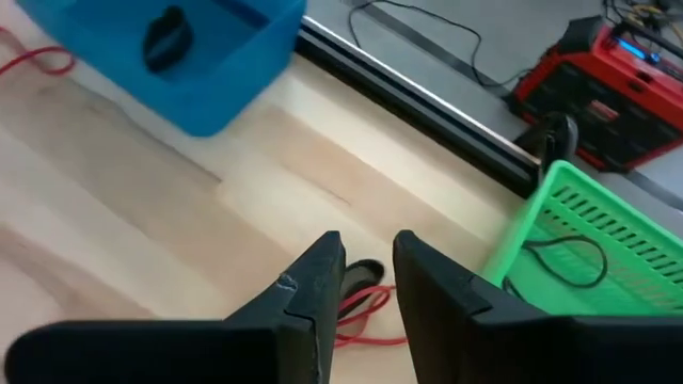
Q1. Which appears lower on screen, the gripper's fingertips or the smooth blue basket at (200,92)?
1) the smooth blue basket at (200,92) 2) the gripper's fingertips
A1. 2

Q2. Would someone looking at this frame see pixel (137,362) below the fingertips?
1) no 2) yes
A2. 2

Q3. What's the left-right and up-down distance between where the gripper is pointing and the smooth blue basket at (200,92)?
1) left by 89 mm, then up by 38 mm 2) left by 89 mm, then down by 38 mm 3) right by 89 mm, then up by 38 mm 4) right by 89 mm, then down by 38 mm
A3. 1

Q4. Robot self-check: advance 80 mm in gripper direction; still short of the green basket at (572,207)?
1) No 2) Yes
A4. 2

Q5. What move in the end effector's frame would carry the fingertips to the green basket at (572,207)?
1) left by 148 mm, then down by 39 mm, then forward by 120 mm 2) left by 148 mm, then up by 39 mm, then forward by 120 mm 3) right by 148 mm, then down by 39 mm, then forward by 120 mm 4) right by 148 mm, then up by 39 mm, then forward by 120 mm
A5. 3

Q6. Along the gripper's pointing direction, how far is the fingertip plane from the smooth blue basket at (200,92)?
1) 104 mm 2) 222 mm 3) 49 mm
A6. 1

